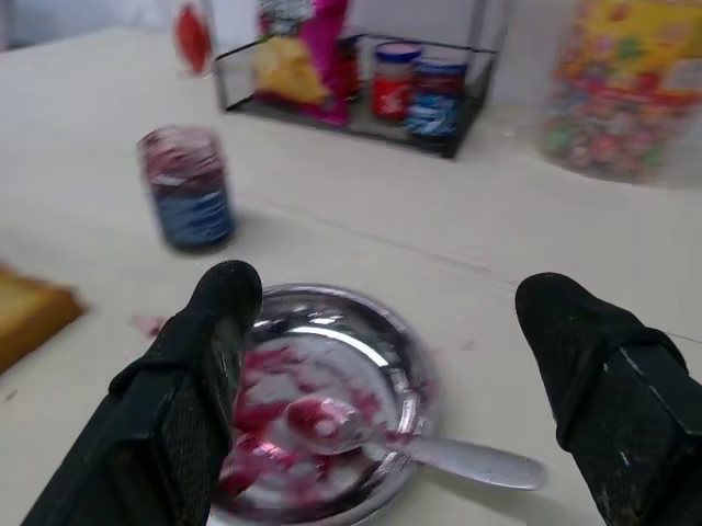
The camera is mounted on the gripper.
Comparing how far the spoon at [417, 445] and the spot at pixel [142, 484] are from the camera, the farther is the spoon at [417, 445].
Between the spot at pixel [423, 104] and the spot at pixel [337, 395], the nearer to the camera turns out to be the spot at pixel [337, 395].
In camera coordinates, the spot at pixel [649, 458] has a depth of 6.0 centimeters.
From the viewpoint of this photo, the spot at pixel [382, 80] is 50.1 centimeters away.
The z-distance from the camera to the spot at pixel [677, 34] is 36.0 centimeters.
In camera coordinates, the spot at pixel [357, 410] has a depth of 22.3 centimeters.
